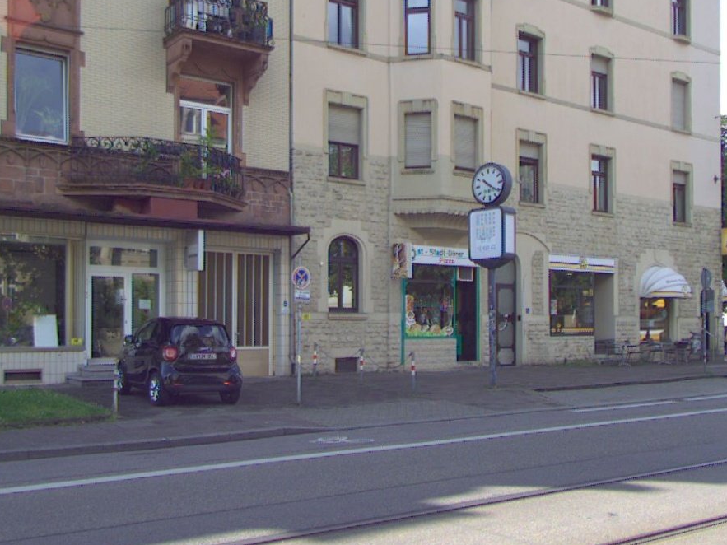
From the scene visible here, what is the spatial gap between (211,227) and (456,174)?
761 cm

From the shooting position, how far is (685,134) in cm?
3341

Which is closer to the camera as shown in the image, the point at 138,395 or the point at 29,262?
the point at 138,395

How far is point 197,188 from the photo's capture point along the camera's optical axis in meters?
18.4

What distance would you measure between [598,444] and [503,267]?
16.7m

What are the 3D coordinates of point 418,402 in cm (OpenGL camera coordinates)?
(104, -243, -1579)

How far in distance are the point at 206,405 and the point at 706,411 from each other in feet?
28.5

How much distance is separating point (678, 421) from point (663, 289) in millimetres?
18285

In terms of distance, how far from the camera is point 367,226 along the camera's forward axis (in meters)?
22.7

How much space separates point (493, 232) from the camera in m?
19.2

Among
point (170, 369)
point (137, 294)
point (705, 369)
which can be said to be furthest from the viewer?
point (705, 369)

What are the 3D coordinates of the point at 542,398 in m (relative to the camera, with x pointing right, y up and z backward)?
(3.73, -2.56, -17.44)

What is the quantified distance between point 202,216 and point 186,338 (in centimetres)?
472

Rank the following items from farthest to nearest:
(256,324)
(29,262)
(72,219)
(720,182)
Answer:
(720,182) → (29,262) → (256,324) → (72,219)

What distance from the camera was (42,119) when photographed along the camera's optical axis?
1740cm

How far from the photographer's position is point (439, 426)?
12.4 m

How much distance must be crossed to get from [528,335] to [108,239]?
46.8 ft

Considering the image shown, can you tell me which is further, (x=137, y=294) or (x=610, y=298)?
(x=610, y=298)

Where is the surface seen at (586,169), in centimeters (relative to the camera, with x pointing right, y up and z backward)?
(770, 343, -2927)

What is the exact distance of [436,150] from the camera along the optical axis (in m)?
23.1

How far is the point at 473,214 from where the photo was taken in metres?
19.7

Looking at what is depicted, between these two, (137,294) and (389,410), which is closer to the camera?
(389,410)

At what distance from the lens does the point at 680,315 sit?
32576mm
